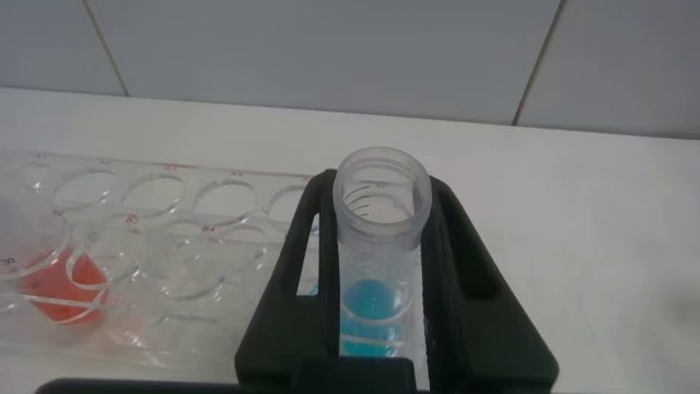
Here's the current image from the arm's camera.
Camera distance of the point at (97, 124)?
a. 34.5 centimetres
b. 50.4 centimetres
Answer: a.
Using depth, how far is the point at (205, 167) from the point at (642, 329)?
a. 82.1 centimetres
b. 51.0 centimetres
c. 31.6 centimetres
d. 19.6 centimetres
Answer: c.
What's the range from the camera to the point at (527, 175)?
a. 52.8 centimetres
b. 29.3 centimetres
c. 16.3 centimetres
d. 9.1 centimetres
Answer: b.
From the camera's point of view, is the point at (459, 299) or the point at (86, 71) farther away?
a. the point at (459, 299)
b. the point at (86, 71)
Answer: b.
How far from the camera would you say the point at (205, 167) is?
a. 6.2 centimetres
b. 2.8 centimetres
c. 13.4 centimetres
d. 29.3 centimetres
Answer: d.
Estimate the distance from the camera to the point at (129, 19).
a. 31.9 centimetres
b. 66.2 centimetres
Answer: a.
